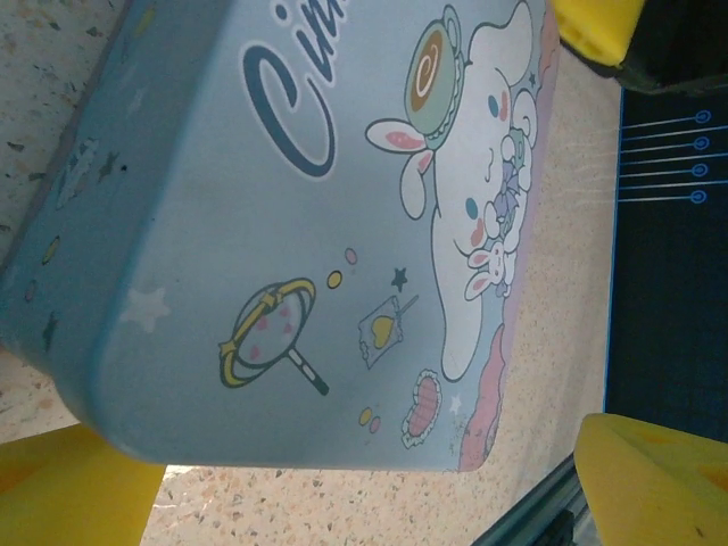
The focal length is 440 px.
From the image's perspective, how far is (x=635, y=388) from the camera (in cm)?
63.3

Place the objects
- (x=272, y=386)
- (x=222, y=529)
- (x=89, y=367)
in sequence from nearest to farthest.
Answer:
(x=89, y=367) → (x=272, y=386) → (x=222, y=529)

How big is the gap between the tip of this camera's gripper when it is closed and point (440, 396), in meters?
0.031

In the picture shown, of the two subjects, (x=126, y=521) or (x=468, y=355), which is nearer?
(x=126, y=521)

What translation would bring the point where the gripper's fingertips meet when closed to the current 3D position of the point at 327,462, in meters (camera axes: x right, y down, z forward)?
(-0.009, 0.003, -0.006)

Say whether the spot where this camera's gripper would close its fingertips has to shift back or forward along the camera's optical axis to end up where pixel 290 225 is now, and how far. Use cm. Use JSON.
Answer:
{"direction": "back", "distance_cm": 1.7}

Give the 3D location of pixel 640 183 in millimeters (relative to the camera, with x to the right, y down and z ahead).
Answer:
(407, -130, 645)

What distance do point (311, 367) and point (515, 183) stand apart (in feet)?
0.340

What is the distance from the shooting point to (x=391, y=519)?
231 mm

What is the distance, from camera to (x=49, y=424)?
113mm

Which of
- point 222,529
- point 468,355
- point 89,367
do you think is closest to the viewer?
point 89,367

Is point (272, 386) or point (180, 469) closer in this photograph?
point (272, 386)

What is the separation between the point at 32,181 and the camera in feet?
0.356

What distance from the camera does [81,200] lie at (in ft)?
0.270

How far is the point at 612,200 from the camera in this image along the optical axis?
59.3 centimetres

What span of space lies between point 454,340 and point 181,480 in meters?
0.098

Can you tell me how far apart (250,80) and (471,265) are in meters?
0.081

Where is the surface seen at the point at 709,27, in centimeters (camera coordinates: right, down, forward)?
(13.3, -9.4, 16.9)

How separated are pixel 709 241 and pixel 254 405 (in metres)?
0.709

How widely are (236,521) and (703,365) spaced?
65.8cm

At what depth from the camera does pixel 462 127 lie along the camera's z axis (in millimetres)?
120

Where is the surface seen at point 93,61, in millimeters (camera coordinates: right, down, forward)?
(-72, -56, 117)

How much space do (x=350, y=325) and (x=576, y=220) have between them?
44.5cm

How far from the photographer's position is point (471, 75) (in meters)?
0.122

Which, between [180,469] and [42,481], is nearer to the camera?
[42,481]

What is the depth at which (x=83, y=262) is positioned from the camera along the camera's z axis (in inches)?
2.70

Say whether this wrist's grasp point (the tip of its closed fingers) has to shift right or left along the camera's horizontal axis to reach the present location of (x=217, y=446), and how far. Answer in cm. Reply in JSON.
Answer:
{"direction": "left", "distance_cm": 2.4}
